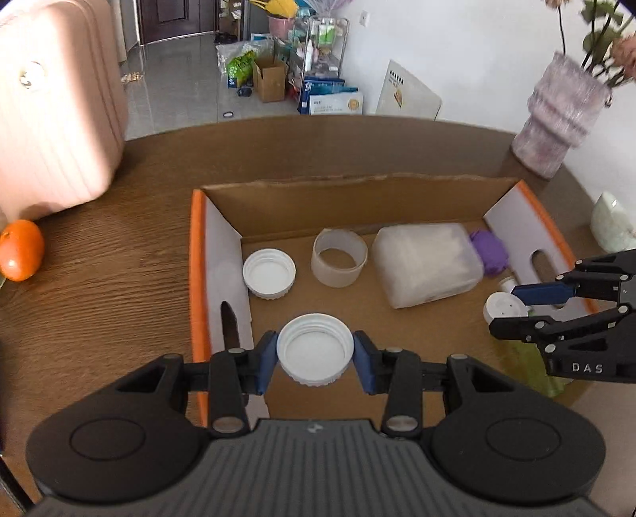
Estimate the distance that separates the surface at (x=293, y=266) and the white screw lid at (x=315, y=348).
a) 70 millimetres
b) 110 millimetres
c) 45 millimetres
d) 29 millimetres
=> b
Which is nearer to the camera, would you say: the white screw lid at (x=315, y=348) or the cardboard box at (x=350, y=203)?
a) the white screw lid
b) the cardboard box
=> a
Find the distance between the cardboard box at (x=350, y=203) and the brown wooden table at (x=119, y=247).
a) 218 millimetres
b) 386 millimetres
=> a
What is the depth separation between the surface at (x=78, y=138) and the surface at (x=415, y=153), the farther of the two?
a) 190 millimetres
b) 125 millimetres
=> a
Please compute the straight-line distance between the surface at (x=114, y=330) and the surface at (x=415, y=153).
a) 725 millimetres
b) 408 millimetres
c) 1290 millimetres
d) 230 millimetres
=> b
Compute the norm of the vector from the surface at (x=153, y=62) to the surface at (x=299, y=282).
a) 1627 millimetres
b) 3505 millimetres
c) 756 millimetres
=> b
